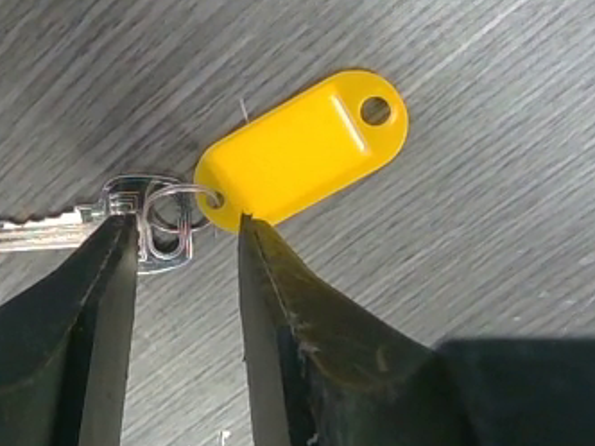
To head to the yellow tag, should the silver key move down or up in the image?
Answer:
up
is a 2 in opening between the fingers too small for the yellow tag?
Answer:
Nope
To get the yellow tag over to the silver key, would it have to go right or left in the image?
Answer:
left
